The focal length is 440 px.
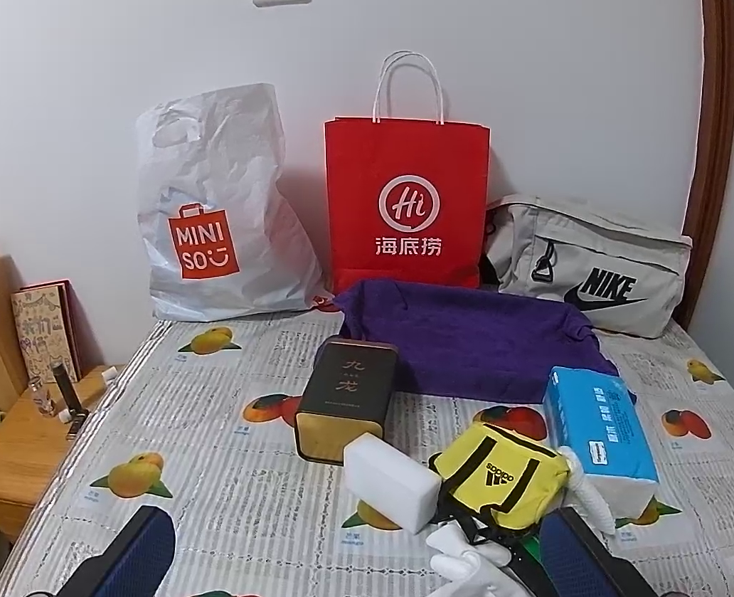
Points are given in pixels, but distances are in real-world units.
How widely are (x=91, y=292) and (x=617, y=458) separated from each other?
36.44 inches

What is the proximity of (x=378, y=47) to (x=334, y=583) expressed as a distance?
71.4 cm

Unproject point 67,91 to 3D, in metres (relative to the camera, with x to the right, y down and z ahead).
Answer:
(-0.536, -0.419, 0.607)

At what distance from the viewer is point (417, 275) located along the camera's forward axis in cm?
66.7

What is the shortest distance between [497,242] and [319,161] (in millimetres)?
315

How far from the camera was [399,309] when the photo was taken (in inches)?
25.28

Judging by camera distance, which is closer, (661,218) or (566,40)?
(566,40)

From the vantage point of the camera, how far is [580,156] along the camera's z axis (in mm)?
701

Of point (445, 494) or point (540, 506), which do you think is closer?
point (540, 506)

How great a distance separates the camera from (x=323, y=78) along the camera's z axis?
0.645 m

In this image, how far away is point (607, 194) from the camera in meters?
0.729

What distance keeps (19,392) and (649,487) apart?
1.116 m

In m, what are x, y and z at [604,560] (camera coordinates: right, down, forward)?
(0.052, 0.053, 0.071)

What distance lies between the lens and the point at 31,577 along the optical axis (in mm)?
235

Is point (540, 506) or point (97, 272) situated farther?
point (97, 272)

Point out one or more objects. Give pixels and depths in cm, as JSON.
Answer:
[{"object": "purple cloth", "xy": [471, 337], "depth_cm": 58.7}, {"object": "blue tissue pack", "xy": [599, 433], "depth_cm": 34.2}, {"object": "dark tin", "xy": [345, 400], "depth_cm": 37.6}, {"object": "yellow pouch", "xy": [501, 479], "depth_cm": 31.3}, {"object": "red paper bag", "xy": [408, 203], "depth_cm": 61.8}, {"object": "fruit-print cover", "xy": [259, 496], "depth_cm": 35.0}]

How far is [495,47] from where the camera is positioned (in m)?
0.622

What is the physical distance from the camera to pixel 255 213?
533 millimetres
